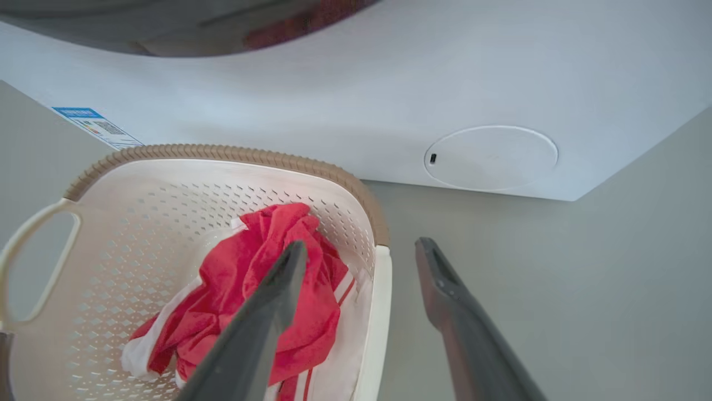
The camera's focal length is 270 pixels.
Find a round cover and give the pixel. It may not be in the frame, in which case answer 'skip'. (492, 157)
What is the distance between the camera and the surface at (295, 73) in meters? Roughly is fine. 0.18 metres
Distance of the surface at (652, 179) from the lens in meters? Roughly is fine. 0.28 metres
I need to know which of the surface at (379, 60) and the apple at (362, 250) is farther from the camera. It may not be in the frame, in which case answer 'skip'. skip
